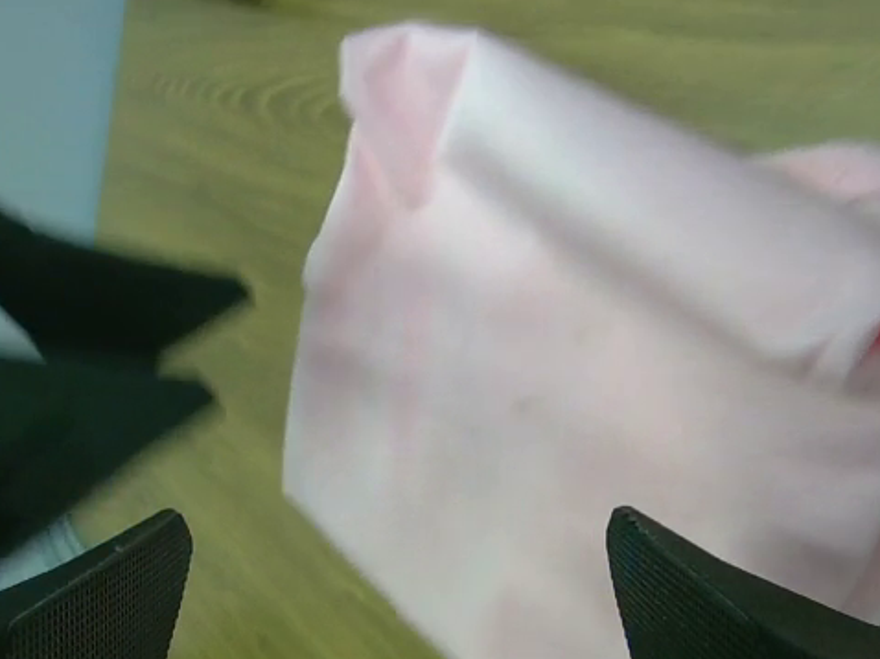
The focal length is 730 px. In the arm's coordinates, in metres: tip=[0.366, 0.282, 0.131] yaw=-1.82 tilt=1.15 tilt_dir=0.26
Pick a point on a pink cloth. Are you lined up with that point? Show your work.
Pink cloth: pixel (578, 310)
Going straight down, the gripper lands at: (670, 503)
Offset right in the picture ≈ -0.016 m
Offset up in the picture ≈ 0.060 m
Picture right, in the arm's axes = (cos(yaw), sin(yaw)) = (cos(-1.82), sin(-1.82)) = (-0.247, -0.969)
Picture up, in the arm's axes = (-sin(yaw), cos(yaw)) = (0.969, -0.247)
Move = offset right × picture right + offset up × picture up = -0.016 × (-0.247, -0.969) + 0.060 × (0.969, -0.247) = (0.062, 0.001) m
Target = tip + move = (0.366, 0.282) + (0.062, 0.001) = (0.428, 0.283) m
Distance to move = √(0.062² + 0.001²) = 0.062 m
Lined up (within 0.02 m)? 0.062 ≥ 0.02, so no
